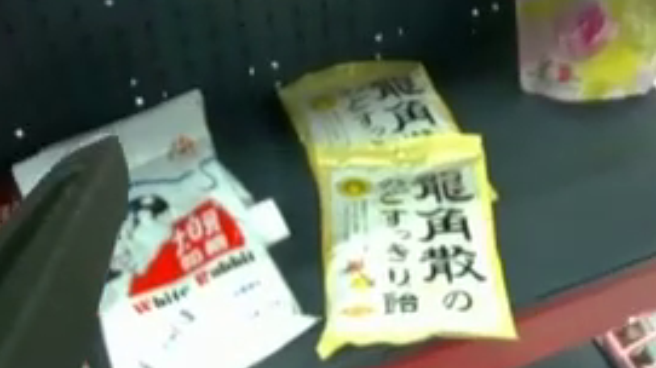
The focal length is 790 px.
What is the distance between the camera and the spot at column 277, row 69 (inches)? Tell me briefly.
The depth of the spot at column 277, row 69 is 27.3in.
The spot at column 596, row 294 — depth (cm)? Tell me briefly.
The distance between the lens and the spot at column 596, row 294 is 56.3cm.
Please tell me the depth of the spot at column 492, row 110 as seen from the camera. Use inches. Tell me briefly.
The spot at column 492, row 110 appears at a camera distance of 27.0in.
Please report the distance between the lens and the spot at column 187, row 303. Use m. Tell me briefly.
In this image, the depth of the spot at column 187, row 303 is roughly 0.526m.
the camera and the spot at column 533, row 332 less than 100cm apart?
Yes
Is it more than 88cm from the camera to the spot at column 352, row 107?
No
